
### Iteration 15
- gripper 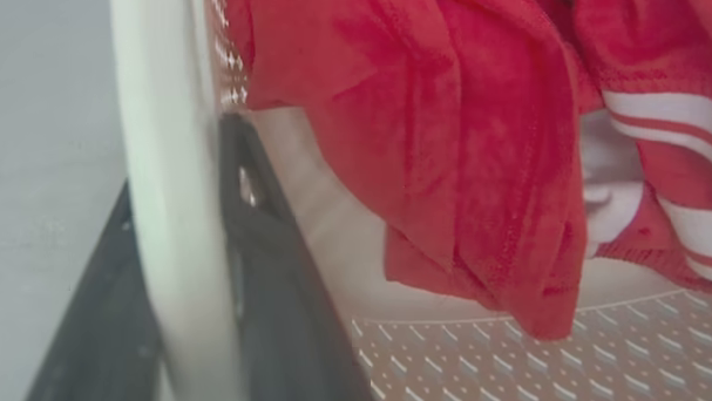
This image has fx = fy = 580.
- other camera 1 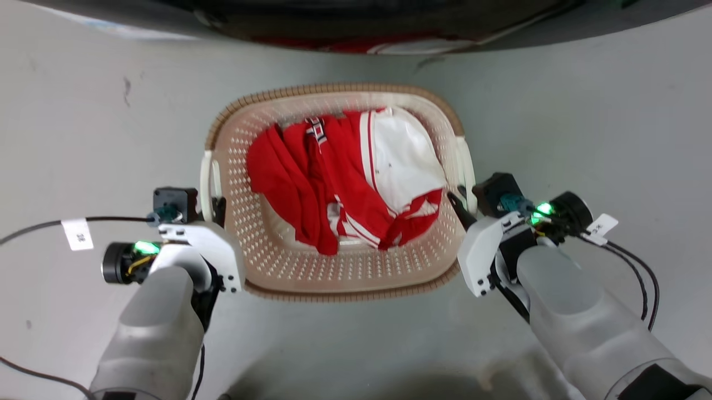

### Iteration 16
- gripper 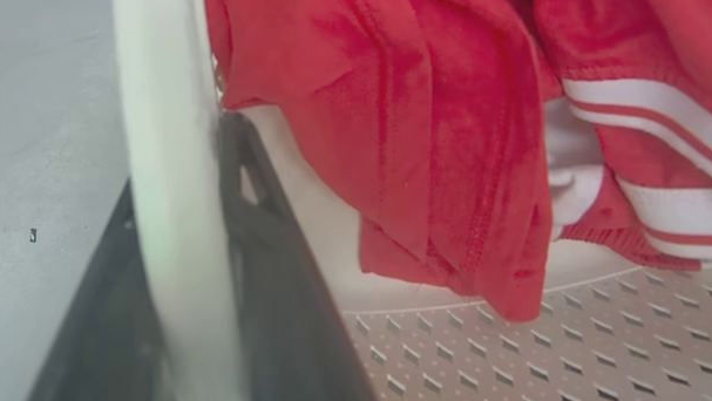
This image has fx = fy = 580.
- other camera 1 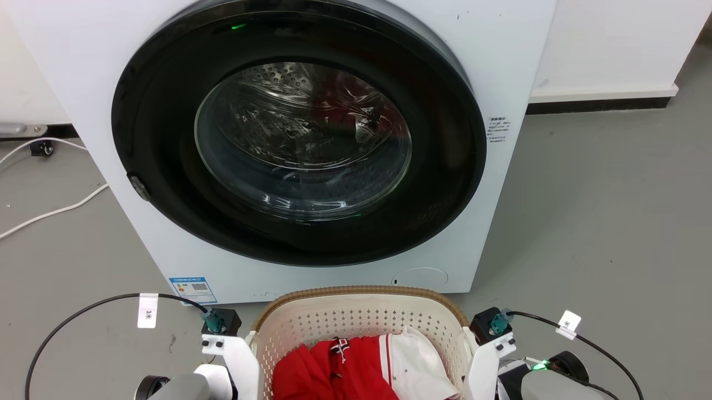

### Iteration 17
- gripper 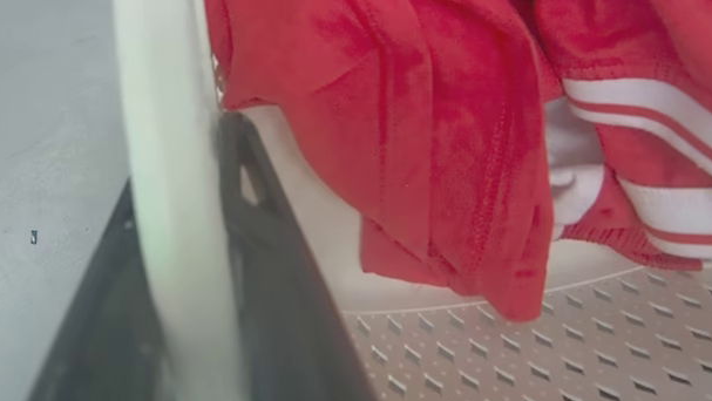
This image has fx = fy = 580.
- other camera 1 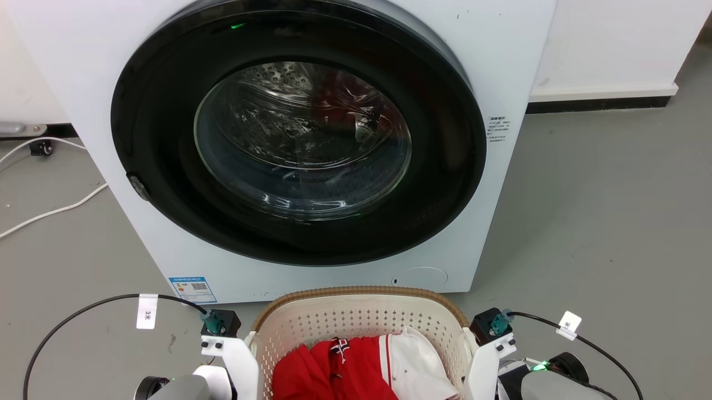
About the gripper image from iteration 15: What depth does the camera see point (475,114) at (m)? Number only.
0.206
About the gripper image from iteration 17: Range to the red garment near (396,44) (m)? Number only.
0.208
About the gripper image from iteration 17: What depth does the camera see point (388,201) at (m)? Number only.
0.250
